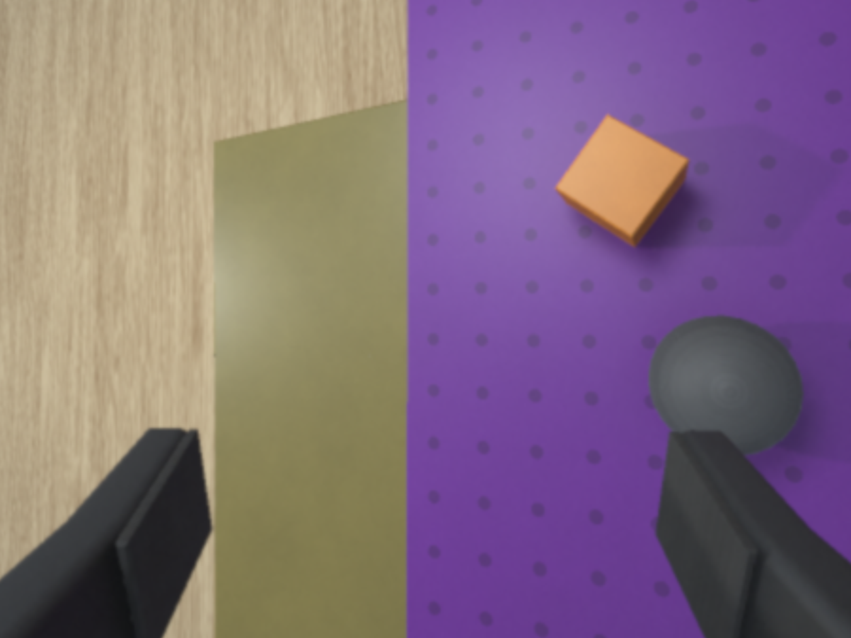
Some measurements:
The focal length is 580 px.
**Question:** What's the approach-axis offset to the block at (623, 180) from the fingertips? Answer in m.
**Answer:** 0.213

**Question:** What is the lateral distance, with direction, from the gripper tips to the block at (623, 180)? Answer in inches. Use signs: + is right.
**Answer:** 3.9

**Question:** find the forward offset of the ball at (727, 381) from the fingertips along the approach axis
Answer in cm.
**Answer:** 14.2

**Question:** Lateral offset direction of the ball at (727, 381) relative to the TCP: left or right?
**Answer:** right

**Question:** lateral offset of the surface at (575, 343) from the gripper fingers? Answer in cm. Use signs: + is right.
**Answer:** 8.7

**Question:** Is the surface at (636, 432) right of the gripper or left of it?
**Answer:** right

